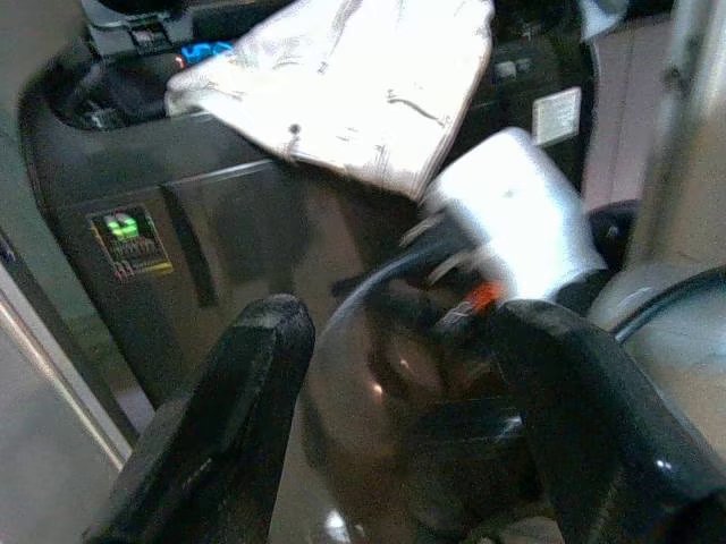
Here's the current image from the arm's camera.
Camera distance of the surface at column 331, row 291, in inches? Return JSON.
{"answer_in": 17.8}
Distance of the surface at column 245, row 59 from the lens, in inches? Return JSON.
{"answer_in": 13.8}
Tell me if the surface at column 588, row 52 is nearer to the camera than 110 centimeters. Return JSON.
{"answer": true}
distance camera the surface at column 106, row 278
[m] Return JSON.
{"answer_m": 0.387}
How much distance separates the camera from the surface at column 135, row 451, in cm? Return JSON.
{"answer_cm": 6.1}
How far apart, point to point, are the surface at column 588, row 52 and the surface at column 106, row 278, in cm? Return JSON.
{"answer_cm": 49.0}
